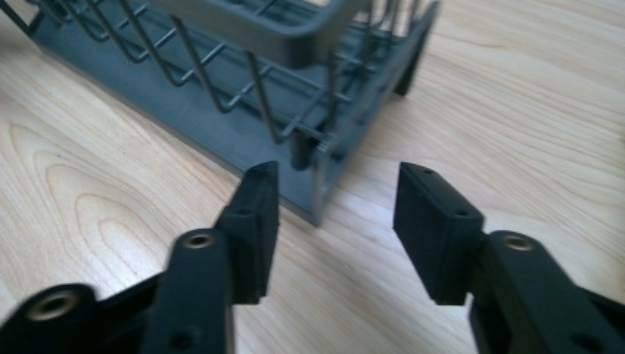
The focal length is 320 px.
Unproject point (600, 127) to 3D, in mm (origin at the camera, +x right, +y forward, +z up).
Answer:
(151, 167, 26)

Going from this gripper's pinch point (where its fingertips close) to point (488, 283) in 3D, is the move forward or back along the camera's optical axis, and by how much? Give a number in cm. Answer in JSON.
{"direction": "back", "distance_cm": 4.4}

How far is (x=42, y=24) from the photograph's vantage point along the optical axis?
0.671 ft

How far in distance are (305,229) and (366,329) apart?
0.163 ft

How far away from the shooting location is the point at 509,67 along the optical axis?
0.620 ft

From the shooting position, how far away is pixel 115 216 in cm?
15.9

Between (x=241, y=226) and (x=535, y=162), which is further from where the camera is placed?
(x=535, y=162)

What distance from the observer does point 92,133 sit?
0.183m

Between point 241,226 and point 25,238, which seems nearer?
point 241,226

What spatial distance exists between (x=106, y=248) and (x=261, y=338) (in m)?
0.086

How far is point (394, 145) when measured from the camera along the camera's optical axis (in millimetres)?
168

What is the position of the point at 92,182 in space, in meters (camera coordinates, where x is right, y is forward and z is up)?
(-0.116, 0.169, -0.003)

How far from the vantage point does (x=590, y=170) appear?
156 millimetres

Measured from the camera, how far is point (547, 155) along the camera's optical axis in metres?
0.161

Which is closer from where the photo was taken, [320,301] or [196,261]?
[196,261]

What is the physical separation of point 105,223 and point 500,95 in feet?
0.725

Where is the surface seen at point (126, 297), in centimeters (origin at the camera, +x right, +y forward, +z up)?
(-3.8, 6.4, -2.4)

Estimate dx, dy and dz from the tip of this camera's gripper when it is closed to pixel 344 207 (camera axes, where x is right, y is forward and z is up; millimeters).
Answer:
(7, 42, -8)

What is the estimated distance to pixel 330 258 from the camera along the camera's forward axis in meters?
0.144

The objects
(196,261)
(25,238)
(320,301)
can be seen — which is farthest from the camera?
(25,238)

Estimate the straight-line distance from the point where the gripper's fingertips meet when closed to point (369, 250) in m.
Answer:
0.045

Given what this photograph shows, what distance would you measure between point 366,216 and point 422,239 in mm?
66

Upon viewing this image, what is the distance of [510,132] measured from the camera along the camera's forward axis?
168 mm

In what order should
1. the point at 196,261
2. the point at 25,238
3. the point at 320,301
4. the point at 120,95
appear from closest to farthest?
the point at 196,261 → the point at 320,301 → the point at 25,238 → the point at 120,95

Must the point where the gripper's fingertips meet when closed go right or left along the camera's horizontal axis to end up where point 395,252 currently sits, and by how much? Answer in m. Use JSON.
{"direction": "right", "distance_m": 0.029}

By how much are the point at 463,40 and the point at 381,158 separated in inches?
4.08

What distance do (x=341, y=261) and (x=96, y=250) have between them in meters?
0.116
